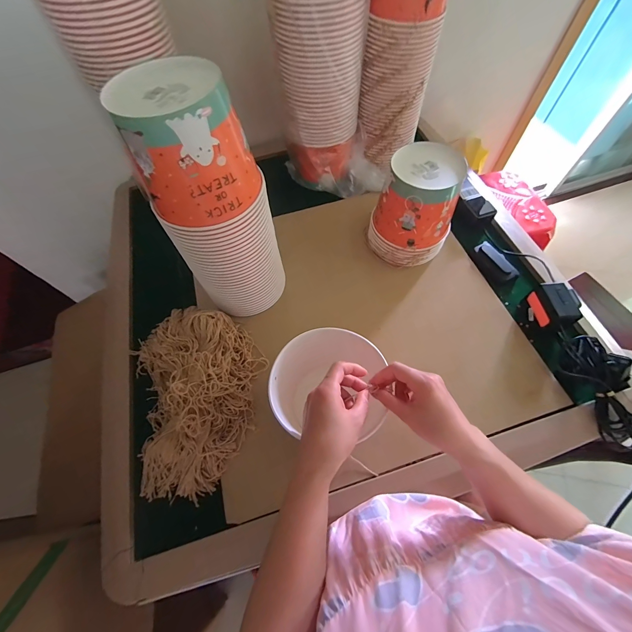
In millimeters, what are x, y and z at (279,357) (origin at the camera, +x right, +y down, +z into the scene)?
(-52, 60, 419)

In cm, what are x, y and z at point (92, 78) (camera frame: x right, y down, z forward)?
(-35.8, -38.0, 46.7)

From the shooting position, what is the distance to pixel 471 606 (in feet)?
0.795

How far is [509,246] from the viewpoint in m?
0.659

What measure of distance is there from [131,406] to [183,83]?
0.505 meters

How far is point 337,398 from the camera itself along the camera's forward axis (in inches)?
12.62

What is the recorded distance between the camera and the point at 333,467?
0.999 feet

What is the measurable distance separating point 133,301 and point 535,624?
0.740m

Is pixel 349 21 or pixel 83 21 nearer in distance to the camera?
pixel 83 21

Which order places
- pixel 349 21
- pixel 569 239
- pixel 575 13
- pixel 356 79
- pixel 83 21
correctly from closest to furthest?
pixel 83 21
pixel 349 21
pixel 356 79
pixel 575 13
pixel 569 239

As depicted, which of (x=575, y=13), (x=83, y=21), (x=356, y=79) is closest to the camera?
(x=83, y=21)

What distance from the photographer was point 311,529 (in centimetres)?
29.8

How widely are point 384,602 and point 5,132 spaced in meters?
1.373

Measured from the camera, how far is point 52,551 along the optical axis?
0.444 m

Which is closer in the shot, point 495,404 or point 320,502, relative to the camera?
point 320,502

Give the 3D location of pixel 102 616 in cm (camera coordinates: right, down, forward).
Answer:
(-36.0, 50.6, 49.2)

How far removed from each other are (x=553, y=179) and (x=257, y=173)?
6.870 feet

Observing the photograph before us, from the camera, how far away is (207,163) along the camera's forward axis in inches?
13.03

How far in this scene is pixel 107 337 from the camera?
57.4cm

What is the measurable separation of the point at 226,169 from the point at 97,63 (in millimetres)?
312

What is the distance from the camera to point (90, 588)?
483 millimetres

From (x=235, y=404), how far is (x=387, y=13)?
29.12 inches

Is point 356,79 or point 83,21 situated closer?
point 83,21
